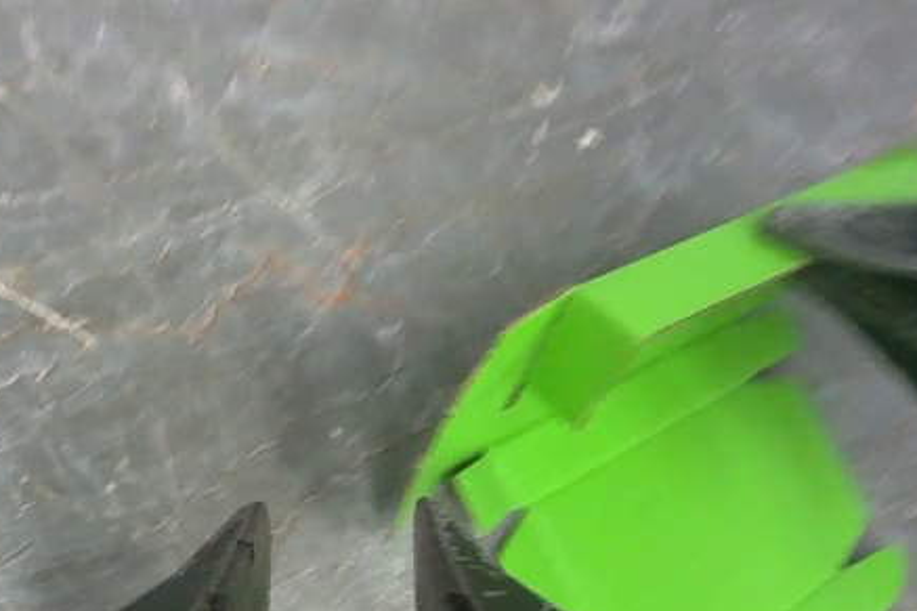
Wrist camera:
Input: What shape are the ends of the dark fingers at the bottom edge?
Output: Tapered, narrowing towards the tip
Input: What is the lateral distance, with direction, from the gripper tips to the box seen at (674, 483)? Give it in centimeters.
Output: 12 cm right to line up with the box seen at (674, 483).
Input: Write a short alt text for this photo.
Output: A bright green folded cardboard item on a scuffed grey surface, with dark gripper tips at the edges.
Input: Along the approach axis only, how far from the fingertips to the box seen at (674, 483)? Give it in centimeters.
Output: 9 cm more.
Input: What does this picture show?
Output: It shows a close view of a worn grey surface with a bright green, partly folded piece of card at the lower right and dark pointed gripper tips at the bottom and right edges.
